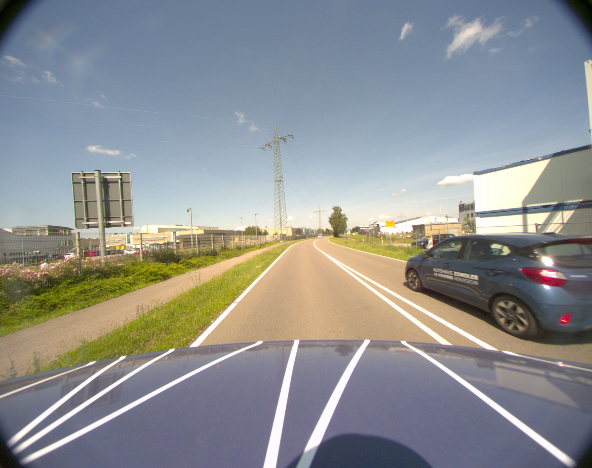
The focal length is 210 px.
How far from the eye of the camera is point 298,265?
11.2 metres

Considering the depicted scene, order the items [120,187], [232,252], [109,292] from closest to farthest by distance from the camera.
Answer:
[109,292] → [120,187] → [232,252]

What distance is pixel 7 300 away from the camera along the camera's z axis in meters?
5.01

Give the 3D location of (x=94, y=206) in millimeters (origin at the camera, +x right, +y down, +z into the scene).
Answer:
(-8339, -1221, 8554)

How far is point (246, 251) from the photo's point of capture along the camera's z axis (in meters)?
24.1

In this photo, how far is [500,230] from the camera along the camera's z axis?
42.2 feet

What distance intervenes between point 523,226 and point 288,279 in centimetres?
1415

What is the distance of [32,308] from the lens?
195 inches

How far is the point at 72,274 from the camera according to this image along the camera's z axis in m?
6.31

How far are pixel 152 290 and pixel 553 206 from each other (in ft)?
63.4

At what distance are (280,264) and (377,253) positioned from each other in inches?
306

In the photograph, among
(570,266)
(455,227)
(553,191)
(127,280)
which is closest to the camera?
(570,266)

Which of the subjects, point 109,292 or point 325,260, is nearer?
point 109,292

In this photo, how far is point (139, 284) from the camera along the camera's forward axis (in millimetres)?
7789

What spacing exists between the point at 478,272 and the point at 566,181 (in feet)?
43.0

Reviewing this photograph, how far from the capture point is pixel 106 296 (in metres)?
6.18

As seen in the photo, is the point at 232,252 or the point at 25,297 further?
the point at 232,252

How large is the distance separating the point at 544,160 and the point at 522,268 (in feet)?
43.3

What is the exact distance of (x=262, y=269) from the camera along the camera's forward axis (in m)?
10.2

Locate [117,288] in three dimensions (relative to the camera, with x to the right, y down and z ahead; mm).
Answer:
(-5819, 1675, 6726)

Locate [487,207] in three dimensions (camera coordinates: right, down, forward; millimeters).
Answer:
(12246, -1864, 13353)

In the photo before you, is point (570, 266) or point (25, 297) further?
point (25, 297)

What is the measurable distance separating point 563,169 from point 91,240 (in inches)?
825
